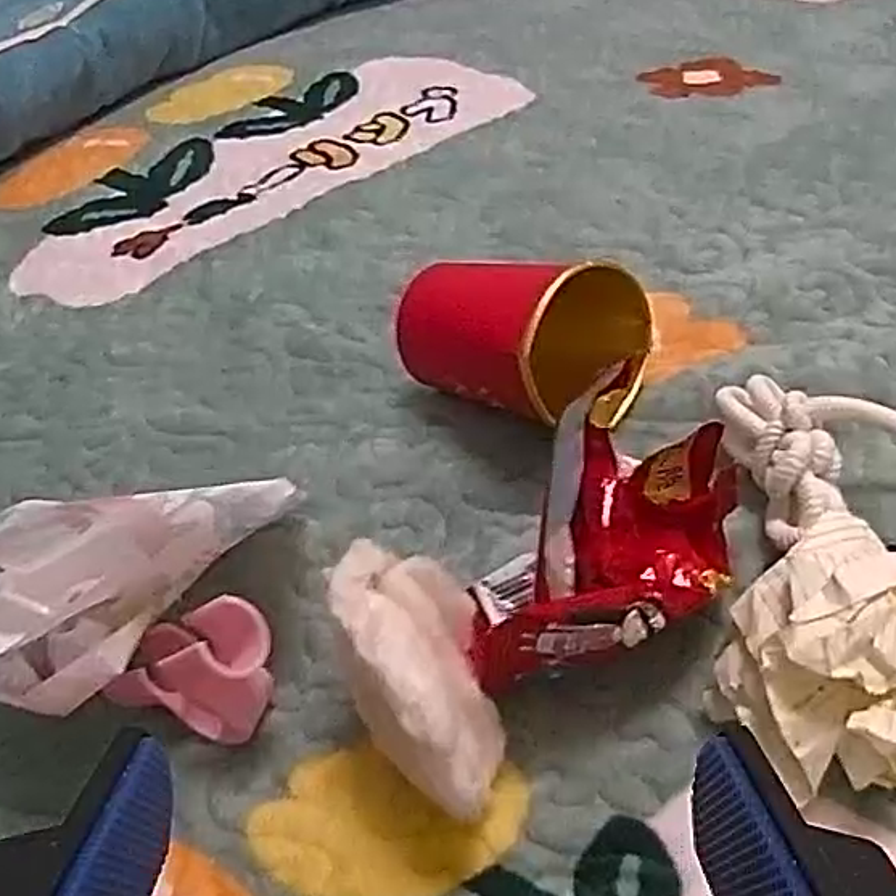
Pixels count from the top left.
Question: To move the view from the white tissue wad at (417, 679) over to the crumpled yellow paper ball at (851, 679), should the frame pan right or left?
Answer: right

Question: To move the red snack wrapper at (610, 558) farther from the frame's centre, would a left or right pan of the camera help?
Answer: left

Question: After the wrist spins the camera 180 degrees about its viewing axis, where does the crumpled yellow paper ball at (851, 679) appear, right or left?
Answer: left

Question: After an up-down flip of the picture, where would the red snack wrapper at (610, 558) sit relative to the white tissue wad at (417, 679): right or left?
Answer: right

